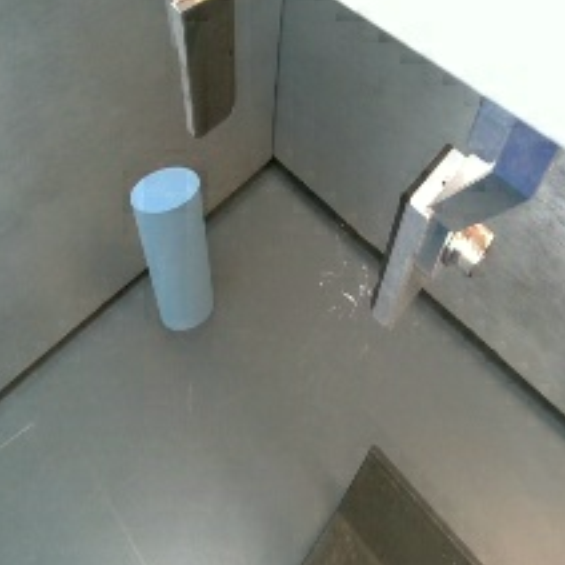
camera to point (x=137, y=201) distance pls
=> 251 mm.
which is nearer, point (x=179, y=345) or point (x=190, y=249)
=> Point (x=190, y=249).
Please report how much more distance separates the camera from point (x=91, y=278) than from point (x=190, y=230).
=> 52 mm.
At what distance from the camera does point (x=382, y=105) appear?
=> 362 mm.
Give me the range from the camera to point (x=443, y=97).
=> 339 mm.
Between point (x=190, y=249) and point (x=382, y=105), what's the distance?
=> 196 mm.
